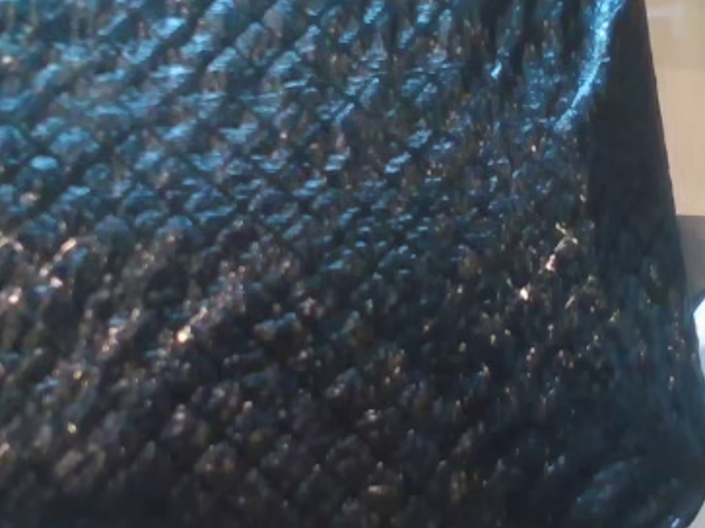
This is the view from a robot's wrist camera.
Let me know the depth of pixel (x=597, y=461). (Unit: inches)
9.2 in

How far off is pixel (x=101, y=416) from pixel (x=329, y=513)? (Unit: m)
0.045 m

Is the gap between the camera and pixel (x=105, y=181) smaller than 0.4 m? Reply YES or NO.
YES

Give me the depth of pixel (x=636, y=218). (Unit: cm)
25.9 cm

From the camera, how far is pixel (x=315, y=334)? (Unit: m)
0.223 m

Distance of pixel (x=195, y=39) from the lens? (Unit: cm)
24.2 cm

